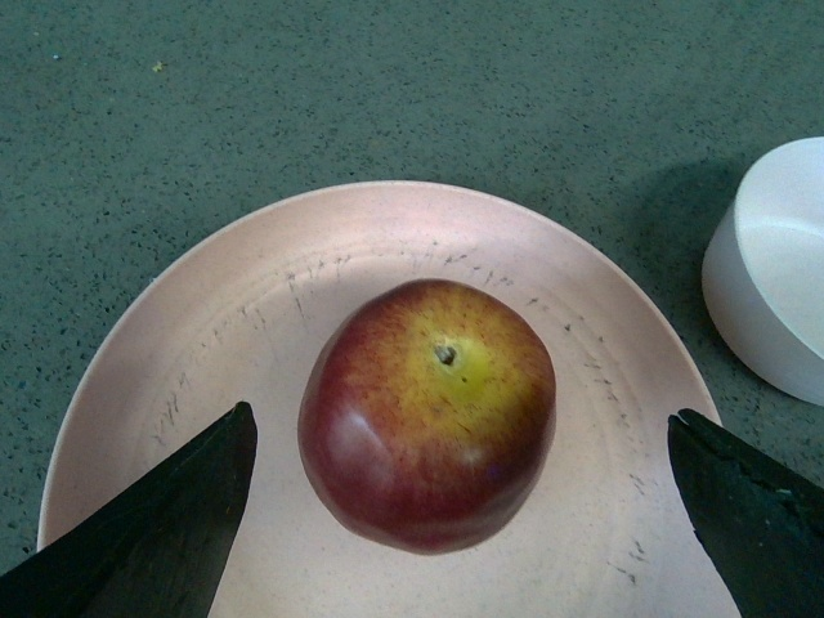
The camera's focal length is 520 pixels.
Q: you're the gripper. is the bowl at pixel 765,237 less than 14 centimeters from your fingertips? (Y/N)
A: N.
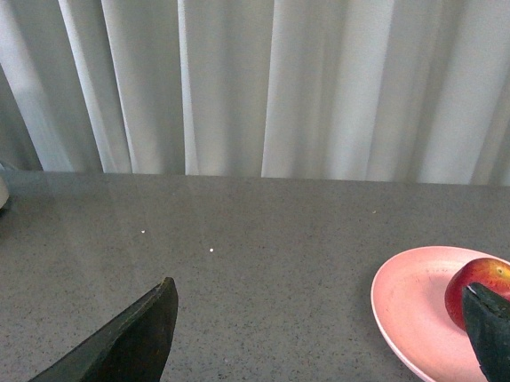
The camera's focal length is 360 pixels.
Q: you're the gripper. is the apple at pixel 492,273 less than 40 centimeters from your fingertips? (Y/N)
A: Y.
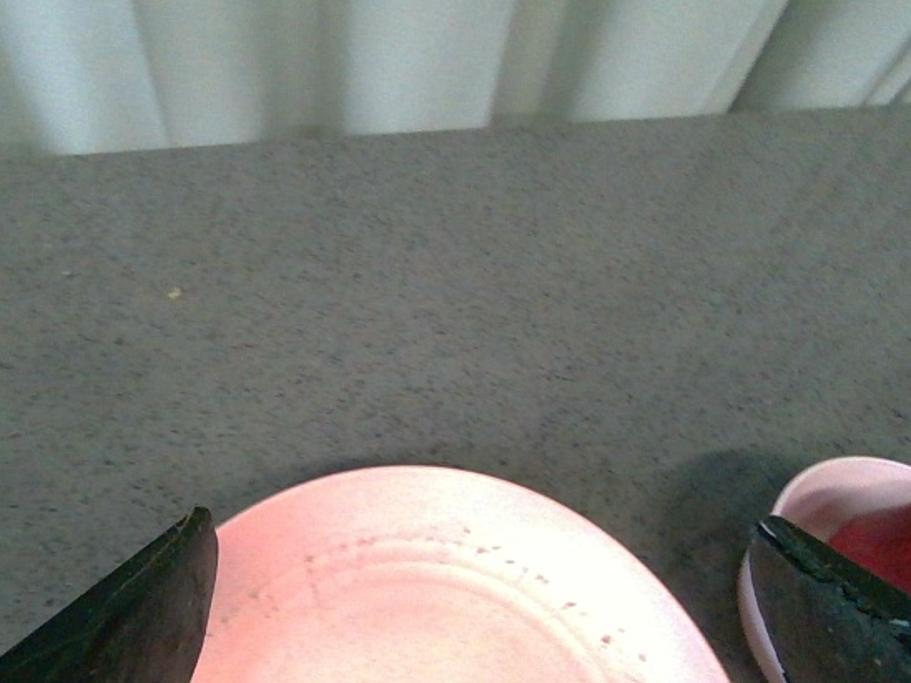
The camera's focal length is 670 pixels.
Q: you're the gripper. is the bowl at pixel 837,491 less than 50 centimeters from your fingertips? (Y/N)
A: Y.
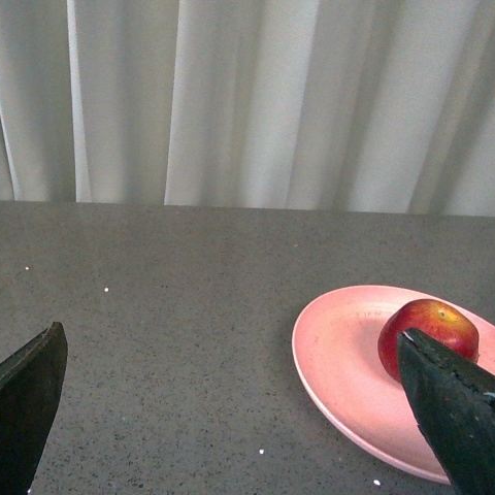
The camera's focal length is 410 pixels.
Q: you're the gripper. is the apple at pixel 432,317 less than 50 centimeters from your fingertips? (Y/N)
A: Y.
